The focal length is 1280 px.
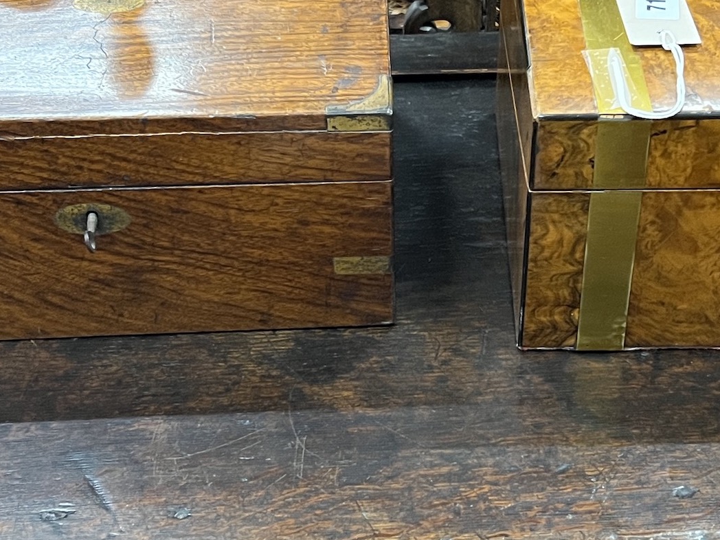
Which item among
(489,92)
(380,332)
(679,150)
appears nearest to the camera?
(679,150)

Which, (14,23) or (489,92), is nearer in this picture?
(14,23)

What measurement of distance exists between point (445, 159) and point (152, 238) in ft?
1.06

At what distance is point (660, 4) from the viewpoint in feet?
2.88

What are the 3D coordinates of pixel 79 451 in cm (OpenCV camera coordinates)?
(-19, 12, 90)

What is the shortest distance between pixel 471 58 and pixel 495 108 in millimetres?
96

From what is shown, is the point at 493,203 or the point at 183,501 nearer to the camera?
the point at 183,501

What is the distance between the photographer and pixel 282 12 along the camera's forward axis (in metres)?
0.93

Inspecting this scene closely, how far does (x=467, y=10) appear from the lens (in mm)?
1245

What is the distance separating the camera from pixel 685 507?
837 millimetres

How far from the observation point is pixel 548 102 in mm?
822

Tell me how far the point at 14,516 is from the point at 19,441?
6 cm

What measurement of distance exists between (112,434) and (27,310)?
4.6 inches

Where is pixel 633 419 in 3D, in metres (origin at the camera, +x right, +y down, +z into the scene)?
(0.19, 0.10, 0.89)

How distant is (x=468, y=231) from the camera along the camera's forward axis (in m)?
1.05

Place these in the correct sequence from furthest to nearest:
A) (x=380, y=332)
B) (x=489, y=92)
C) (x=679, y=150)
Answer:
(x=489, y=92) → (x=380, y=332) → (x=679, y=150)

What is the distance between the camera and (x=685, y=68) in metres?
0.83

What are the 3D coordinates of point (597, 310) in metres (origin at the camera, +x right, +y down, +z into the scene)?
(0.17, 0.03, 0.92)

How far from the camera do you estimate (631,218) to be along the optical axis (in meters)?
0.85

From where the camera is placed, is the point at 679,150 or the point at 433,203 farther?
the point at 433,203

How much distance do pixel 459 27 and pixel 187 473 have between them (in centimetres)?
57

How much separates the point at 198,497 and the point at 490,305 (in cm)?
27

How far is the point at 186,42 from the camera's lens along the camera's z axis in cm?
90
